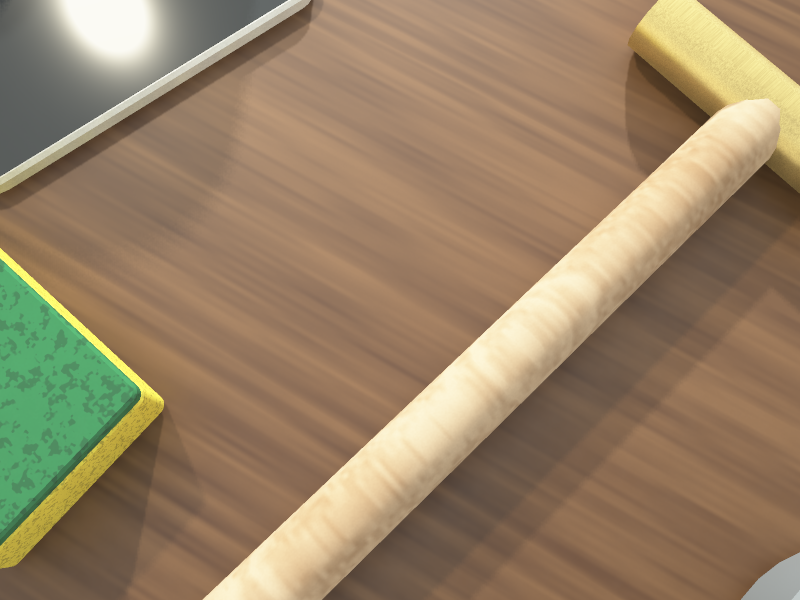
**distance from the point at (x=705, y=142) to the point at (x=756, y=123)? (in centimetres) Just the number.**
1.9

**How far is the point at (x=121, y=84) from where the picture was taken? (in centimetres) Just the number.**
28.4

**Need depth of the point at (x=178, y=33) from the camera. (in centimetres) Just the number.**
29.0

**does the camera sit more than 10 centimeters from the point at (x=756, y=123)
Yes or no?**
Yes

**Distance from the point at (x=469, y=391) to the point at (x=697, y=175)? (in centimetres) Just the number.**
10.8

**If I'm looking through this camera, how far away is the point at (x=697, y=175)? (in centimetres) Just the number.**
25.8

